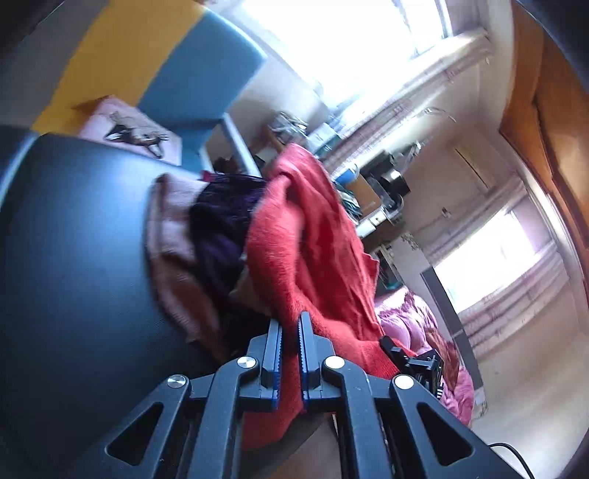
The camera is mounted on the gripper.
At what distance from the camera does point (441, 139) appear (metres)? 2.019 metres
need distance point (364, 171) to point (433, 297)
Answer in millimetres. 1630 millimetres
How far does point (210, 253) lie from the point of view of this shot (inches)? 10.9 inches
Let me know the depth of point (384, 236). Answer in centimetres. 263.7 centimetres
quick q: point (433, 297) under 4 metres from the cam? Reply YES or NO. YES
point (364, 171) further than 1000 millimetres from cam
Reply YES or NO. YES
